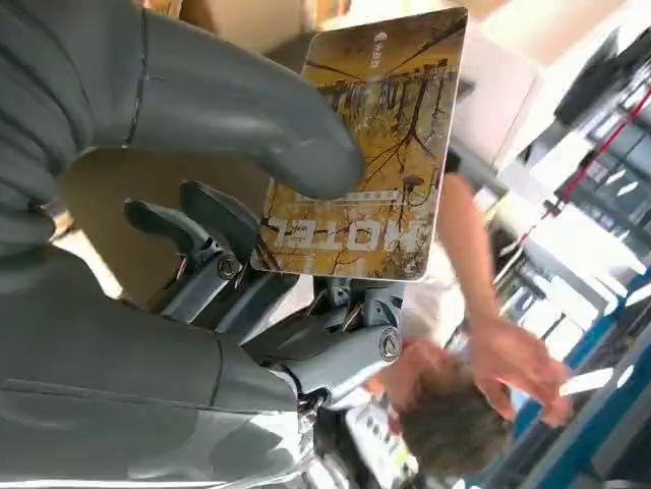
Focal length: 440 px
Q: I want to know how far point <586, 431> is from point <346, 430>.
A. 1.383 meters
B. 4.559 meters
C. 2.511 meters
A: C. 2.511 meters
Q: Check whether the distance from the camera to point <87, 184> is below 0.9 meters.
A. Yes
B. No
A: A. Yes
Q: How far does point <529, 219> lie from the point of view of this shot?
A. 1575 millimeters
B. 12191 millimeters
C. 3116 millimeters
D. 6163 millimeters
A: C. 3116 millimeters
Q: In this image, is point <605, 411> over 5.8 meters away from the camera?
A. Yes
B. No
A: B. No
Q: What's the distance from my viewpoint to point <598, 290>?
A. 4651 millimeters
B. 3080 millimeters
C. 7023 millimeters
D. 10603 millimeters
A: A. 4651 millimeters
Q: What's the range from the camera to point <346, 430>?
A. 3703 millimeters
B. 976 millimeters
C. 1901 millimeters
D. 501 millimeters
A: C. 1901 millimeters
